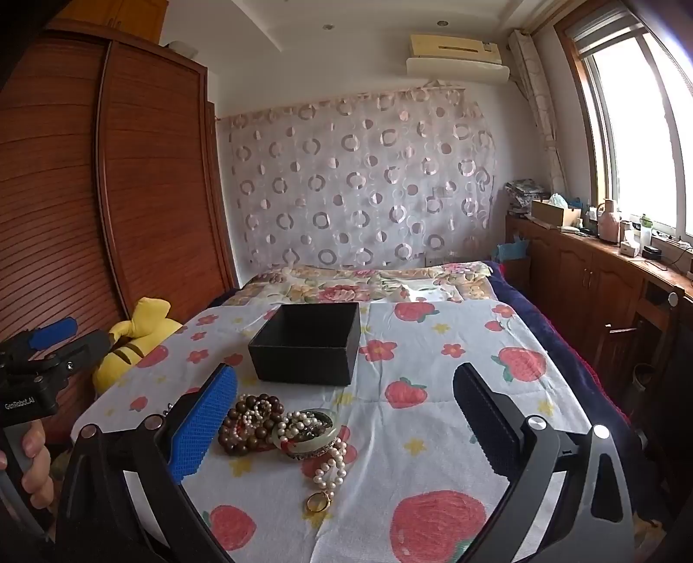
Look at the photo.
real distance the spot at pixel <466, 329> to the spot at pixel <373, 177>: 1.885 m
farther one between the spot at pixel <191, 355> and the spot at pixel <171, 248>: the spot at pixel <171, 248>
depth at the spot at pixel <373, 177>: 2.006 m
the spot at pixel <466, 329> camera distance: 0.396 m
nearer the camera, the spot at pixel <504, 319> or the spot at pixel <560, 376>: the spot at pixel <560, 376>
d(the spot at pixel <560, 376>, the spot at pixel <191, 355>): 0.569 m
